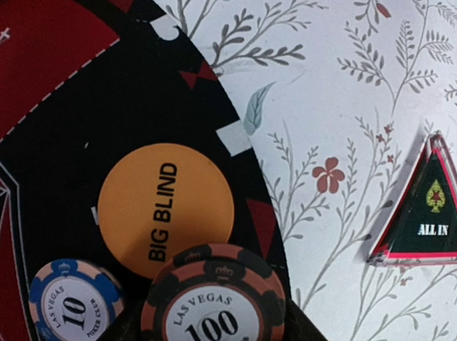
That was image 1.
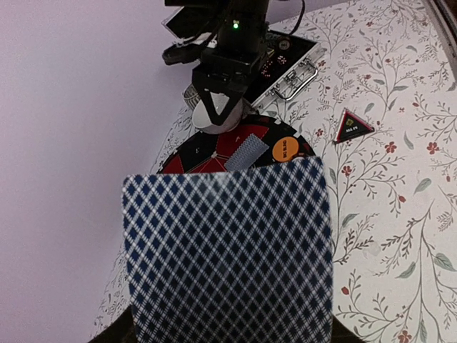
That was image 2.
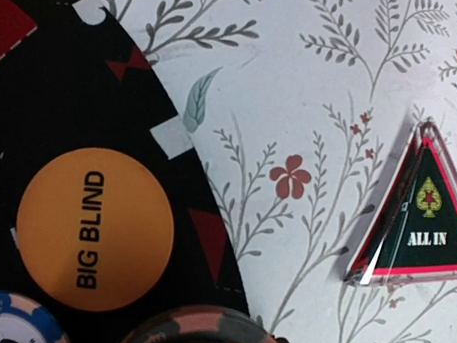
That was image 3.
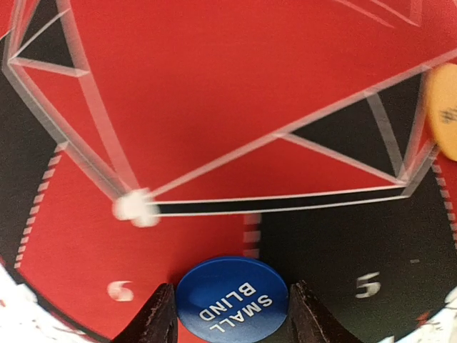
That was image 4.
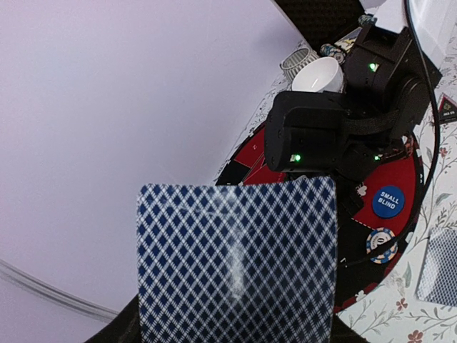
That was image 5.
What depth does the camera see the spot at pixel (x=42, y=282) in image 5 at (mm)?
Roughly 450 mm
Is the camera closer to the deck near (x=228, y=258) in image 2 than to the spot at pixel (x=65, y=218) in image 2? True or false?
True
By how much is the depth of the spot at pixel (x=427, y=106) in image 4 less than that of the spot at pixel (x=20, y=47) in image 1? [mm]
24 mm
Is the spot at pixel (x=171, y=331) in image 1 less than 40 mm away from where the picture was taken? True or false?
False
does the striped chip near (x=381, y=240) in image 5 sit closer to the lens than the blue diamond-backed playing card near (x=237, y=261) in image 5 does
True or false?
False
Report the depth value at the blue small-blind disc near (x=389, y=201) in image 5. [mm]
Roughly 279 mm
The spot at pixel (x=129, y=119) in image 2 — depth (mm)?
Roughly 614 mm
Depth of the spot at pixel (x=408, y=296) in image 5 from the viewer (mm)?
Roughly 200 mm
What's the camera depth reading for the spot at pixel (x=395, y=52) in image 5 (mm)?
Roughly 142 mm
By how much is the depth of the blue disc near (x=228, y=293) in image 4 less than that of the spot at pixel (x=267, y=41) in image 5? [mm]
608 mm
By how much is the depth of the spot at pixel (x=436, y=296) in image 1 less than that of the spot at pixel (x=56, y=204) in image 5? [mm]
364 mm
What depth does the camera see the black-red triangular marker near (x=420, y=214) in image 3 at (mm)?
Roughly 110 mm
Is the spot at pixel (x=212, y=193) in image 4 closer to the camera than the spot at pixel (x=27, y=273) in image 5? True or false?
True
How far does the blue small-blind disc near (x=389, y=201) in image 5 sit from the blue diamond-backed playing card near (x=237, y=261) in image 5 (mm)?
Roughly 311 mm
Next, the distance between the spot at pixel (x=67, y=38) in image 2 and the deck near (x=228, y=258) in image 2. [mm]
Roughly 674 mm
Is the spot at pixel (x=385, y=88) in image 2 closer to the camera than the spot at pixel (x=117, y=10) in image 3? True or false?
False
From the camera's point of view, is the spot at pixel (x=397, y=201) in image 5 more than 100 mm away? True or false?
True
